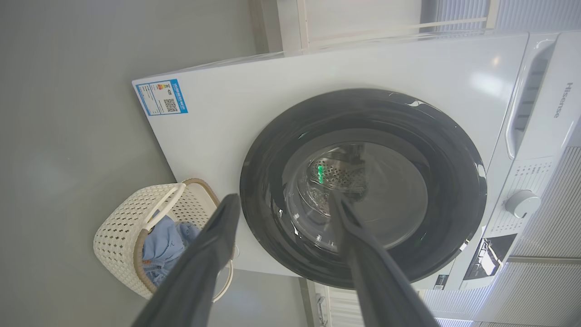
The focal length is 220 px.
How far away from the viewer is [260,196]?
46.3 cm

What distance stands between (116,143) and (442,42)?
1.893 ft

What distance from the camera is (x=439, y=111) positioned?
32.1 centimetres

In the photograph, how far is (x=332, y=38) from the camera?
0.88 m

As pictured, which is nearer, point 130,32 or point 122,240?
point 122,240

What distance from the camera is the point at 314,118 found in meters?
0.36

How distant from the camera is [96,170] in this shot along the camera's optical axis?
393 millimetres

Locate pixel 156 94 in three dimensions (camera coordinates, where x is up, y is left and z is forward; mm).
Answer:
(125, 262, 439)

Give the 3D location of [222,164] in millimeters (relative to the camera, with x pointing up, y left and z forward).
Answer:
(-14, 147, 487)

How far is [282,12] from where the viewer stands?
2.897 ft

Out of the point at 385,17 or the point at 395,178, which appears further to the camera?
the point at 385,17

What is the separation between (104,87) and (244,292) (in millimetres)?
898

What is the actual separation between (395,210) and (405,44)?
1.063ft

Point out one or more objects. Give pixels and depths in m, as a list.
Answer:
- door (386, 205): 0.483 m
- control knob (522, 203): 0.381 m

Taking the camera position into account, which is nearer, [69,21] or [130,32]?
[69,21]

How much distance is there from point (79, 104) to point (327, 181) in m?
0.48

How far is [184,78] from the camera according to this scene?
41.0cm

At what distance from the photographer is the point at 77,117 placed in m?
0.36
